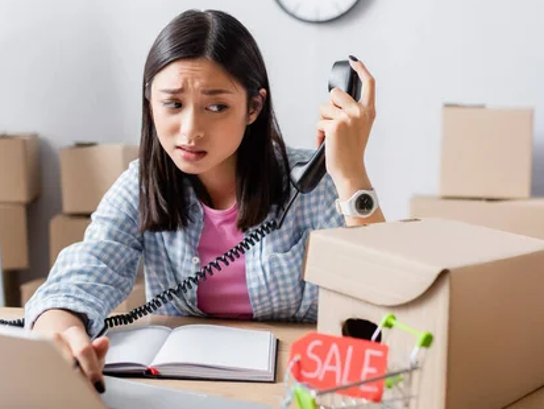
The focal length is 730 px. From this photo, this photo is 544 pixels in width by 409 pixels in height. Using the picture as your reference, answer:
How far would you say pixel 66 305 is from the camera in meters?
1.02

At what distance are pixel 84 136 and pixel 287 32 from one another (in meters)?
0.96

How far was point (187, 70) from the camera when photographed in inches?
48.2

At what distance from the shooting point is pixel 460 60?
2817 millimetres

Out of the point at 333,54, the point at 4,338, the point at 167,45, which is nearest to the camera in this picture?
the point at 4,338

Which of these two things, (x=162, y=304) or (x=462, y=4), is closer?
(x=162, y=304)

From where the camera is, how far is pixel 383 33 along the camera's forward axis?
9.39 ft

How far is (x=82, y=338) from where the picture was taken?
2.74 ft

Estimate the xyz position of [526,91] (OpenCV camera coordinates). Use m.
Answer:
(0.95, -0.42, 2.78)

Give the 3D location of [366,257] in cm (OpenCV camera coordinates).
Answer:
(10, 6, 76)

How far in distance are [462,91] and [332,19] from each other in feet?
1.89

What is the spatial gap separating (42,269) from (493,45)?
81.9 inches

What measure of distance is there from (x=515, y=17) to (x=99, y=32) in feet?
5.42

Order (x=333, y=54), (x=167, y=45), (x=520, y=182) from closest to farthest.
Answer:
(x=167, y=45) → (x=520, y=182) → (x=333, y=54)

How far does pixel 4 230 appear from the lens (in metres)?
2.93

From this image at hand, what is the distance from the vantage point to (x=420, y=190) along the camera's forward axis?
2.91 metres

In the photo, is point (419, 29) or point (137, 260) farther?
point (419, 29)

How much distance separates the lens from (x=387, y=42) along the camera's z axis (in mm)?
2862

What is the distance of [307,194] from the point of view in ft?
4.69

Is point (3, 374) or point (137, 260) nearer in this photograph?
point (3, 374)

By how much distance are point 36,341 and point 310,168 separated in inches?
35.1

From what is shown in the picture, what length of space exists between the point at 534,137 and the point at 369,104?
67.1 inches

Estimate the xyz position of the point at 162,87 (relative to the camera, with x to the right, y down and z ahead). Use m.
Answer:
(-0.18, -0.20, 1.23)
